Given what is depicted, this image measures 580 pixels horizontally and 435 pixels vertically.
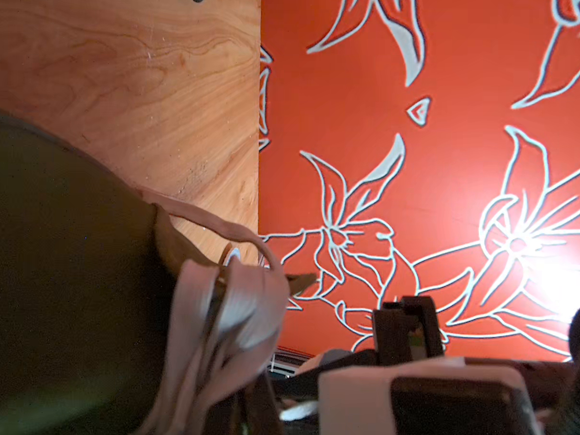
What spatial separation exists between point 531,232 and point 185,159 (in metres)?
0.60

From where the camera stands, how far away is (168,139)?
8.85 inches

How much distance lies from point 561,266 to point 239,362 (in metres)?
0.72

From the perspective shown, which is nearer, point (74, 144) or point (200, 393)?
point (200, 393)

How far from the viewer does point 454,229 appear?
628 mm

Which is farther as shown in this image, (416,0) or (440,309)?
(440,309)

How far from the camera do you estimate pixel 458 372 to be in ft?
0.34

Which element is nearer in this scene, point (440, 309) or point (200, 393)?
point (200, 393)

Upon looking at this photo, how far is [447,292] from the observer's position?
0.69 meters

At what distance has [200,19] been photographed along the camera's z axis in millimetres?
252

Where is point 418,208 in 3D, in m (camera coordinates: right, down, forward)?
(0.223, -0.018, 0.621)

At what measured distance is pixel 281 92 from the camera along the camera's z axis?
1.847 feet

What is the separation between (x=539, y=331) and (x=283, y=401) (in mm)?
675

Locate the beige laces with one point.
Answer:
[226,315]

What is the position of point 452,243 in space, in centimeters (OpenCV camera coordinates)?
(28.8, 4.2, 64.1)

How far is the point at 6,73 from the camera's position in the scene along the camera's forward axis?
10.0 cm

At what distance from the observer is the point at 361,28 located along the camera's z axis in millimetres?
508

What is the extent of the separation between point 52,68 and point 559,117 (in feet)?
2.12
